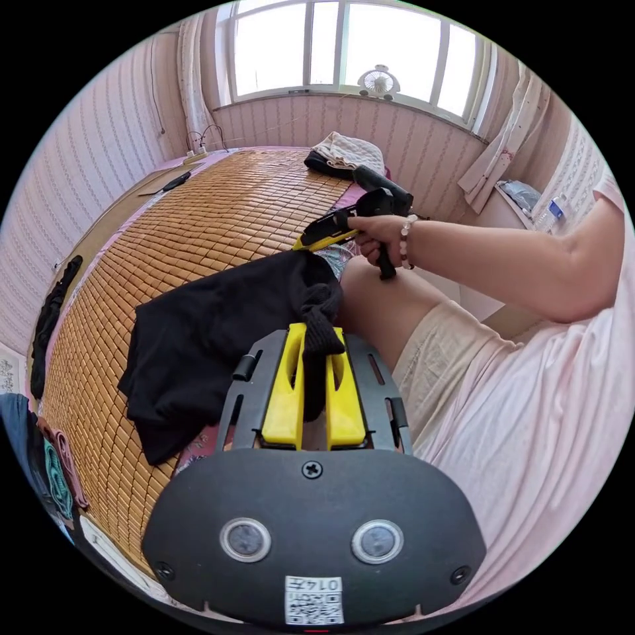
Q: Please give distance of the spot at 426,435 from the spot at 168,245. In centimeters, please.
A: It's about 64.6cm.
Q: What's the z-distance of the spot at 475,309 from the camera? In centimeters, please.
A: It's about 75.6cm away.
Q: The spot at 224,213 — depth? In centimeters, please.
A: The spot at 224,213 sits about 41.6cm away.
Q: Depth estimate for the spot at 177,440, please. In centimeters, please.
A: That's 18.4cm.
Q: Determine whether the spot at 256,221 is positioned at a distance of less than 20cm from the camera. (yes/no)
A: no
